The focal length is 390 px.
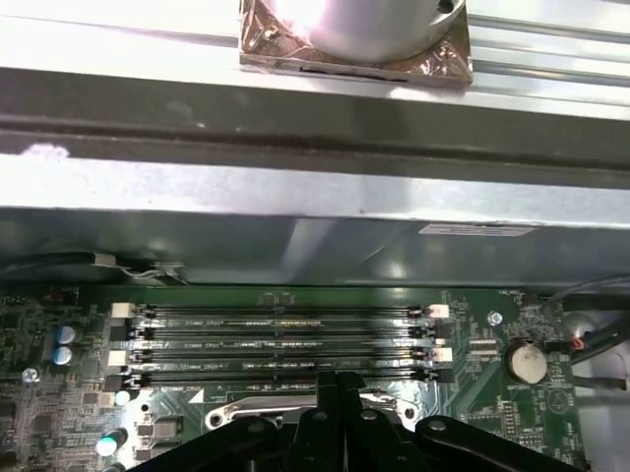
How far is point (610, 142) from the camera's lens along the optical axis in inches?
2.44

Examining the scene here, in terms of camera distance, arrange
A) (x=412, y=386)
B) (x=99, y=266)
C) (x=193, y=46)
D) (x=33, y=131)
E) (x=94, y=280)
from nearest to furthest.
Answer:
(x=33, y=131), (x=99, y=266), (x=94, y=280), (x=412, y=386), (x=193, y=46)

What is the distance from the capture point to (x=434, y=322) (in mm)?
192

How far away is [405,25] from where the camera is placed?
23.7 cm

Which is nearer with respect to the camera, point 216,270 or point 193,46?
point 216,270

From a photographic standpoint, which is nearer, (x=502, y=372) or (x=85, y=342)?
(x=85, y=342)

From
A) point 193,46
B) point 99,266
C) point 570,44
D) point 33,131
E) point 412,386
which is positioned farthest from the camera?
point 570,44

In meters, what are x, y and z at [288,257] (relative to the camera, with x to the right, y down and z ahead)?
(-0.008, 0.006, 0.139)

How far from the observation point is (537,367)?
8.00 inches

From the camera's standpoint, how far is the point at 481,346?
8.18 inches

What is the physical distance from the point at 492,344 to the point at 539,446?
5.6cm

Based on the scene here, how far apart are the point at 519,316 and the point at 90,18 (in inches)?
12.35

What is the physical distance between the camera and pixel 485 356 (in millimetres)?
207

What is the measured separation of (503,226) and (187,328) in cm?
16.1

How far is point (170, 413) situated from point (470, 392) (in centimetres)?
14.8

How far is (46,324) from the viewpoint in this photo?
0.589 feet

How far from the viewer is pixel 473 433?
10.2 centimetres

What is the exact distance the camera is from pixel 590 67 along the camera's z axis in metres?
0.295

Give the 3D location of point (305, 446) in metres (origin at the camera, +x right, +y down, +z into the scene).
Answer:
(-0.002, 0.049, 0.092)

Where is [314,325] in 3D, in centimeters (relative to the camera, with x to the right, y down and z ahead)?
(0.1, 4.3, 19.6)

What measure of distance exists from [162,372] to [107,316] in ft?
0.124

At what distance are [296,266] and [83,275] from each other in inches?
3.64

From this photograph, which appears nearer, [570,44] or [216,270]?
[216,270]
